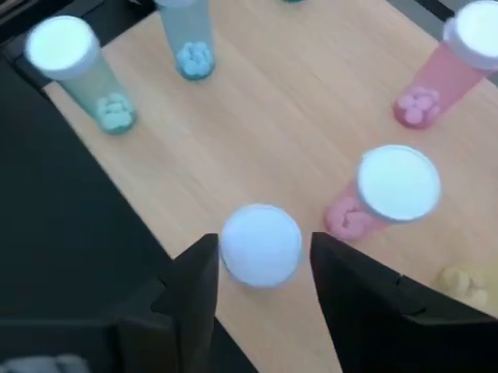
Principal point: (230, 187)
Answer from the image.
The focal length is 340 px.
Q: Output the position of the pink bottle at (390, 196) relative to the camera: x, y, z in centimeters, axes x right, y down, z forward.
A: (5.1, 0.2, 10.7)
